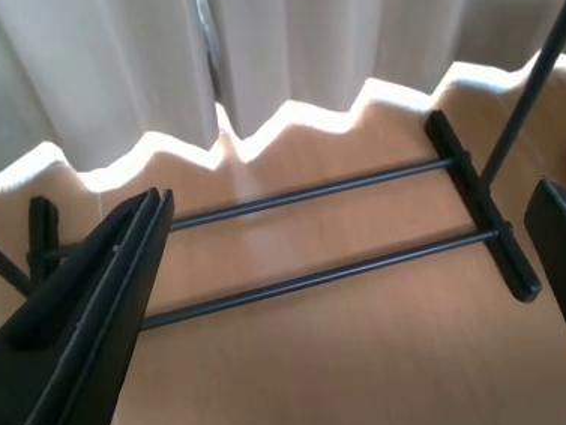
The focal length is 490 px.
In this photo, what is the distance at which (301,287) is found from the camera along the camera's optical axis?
31.90 inches

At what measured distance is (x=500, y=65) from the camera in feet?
3.394

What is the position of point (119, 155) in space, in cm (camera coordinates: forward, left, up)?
(95.1, 30.6, 10.8)

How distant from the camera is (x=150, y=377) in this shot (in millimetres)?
750

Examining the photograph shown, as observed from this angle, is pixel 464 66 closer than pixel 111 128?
No

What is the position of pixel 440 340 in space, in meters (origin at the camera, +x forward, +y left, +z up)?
(0.755, -0.249, -0.200)

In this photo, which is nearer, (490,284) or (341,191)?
(490,284)

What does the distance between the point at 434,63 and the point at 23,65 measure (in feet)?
2.297

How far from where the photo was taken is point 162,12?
2.388ft

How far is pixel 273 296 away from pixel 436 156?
17.00 inches

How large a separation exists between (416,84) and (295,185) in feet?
1.086

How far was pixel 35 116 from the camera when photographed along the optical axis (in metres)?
0.867

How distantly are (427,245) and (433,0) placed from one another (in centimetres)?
41.9

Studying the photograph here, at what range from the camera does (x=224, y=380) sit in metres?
0.741

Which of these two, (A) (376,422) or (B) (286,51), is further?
(B) (286,51)

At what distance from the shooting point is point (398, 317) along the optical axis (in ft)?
2.557

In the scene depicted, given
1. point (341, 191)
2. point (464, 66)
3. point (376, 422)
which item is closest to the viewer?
point (376, 422)

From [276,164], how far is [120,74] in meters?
0.320

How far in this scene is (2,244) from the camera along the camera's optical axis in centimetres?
89.5

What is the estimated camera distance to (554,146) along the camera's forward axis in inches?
37.89

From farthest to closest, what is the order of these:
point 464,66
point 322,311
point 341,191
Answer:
point 464,66, point 341,191, point 322,311

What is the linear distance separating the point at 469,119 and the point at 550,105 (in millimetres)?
185

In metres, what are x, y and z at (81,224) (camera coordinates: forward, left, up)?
(0.910, 0.361, -0.022)
